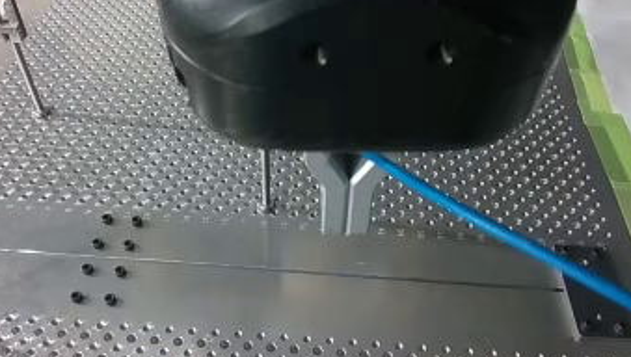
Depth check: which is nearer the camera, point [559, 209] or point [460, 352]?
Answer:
point [460, 352]
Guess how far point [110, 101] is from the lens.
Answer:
~27.2 in
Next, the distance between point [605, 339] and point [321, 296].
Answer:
~10.0 in
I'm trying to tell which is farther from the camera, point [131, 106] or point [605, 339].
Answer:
point [131, 106]
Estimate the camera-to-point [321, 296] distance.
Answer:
~20.5 in
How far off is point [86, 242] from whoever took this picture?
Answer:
~21.6 in
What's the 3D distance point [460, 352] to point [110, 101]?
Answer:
~19.3 in
